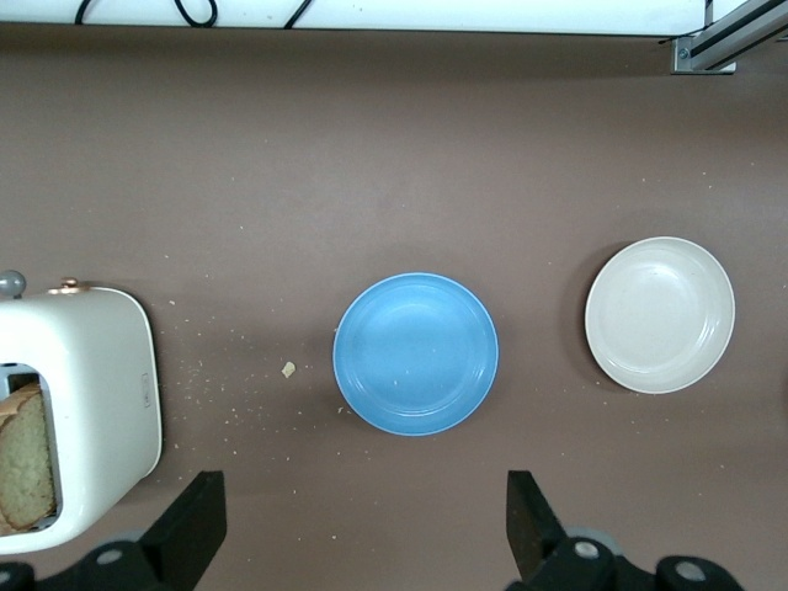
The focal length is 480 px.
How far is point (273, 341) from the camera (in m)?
0.58
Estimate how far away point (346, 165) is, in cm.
57.2
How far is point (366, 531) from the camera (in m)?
0.61
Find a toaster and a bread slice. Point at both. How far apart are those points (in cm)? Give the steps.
Toaster: at (88, 405), depth ~ 42.4 cm
Bread slice: at (26, 456), depth ~ 38.8 cm
Gap in the image plane ~ 4.3 cm
Depth gap = 42.4 - 38.8 = 3.6 cm
Total distance = sqrt(gap in the image plane**2 + depth gap**2) = sqrt(4.3**2 + 3.6**2) = 5.6 cm
